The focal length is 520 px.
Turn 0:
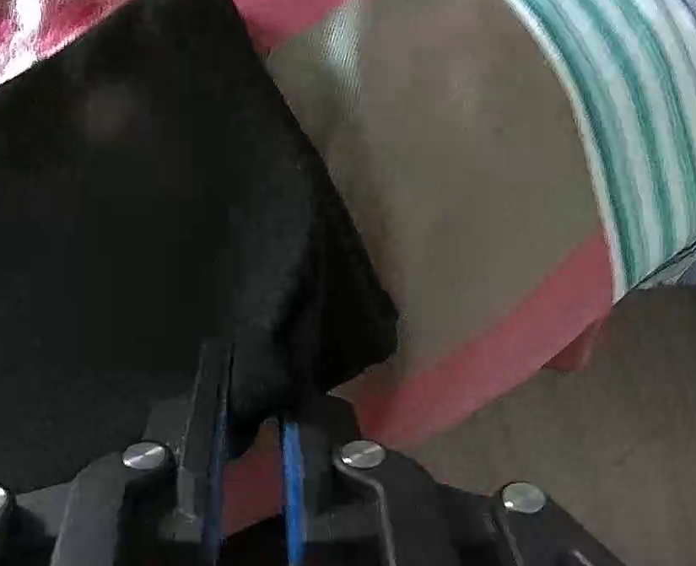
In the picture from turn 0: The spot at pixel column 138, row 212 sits 5.1 in from the camera.
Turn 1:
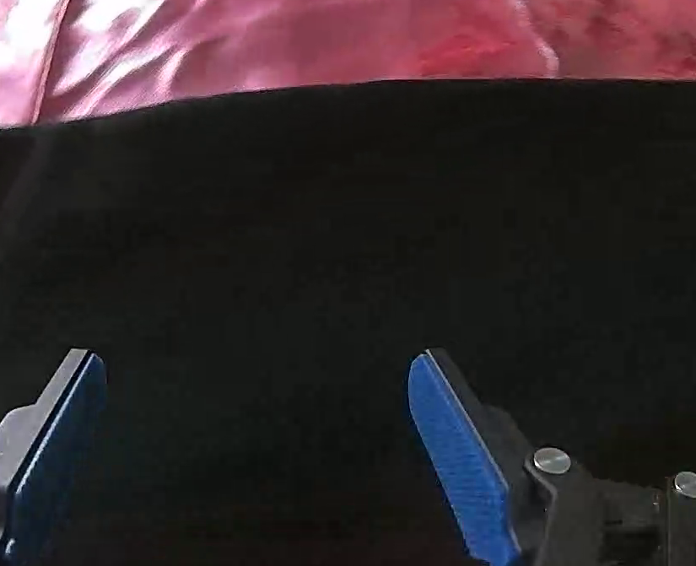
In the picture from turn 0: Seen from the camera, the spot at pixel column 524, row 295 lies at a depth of 6.2 in.
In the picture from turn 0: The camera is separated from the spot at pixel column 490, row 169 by 6.0 in.
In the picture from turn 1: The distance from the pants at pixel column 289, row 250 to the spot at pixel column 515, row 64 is 5.1 in.
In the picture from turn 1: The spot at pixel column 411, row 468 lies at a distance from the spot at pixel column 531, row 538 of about 2.5 in.
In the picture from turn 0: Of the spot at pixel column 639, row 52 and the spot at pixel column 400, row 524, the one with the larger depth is the spot at pixel column 639, row 52.
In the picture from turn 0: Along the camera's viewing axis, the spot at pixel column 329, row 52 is 5.9 in out.
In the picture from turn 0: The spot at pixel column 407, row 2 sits 6.1 in from the camera.
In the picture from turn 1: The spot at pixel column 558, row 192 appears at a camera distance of 5.9 in.
